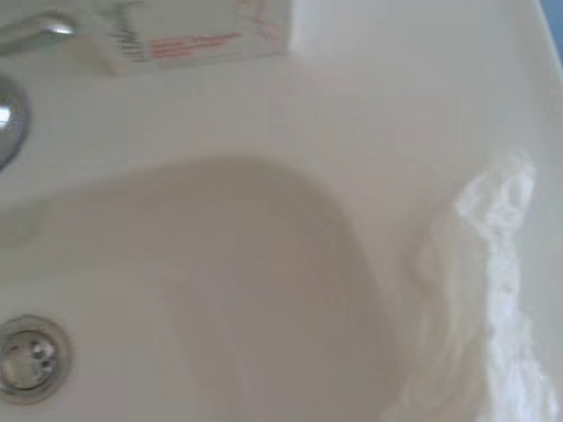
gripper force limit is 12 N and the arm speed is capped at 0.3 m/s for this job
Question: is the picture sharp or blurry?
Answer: it's fairly blurry, so the fine details and small print are hard to make out.

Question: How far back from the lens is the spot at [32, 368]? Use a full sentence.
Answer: The depth at the spot at [32, 368] is 390 mm.

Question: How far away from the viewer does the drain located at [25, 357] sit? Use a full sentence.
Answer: The distance from the camera to the drain located at [25, 357] comes out to 391 mm.

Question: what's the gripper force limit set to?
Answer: 12 N

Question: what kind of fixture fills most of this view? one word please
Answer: sink

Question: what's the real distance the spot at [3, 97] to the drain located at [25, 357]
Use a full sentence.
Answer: The drain located at [25, 357] lies at a distance from the spot at [3, 97] of about 157 mm.

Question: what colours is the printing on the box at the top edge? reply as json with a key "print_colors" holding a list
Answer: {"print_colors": ["red", "black"]}

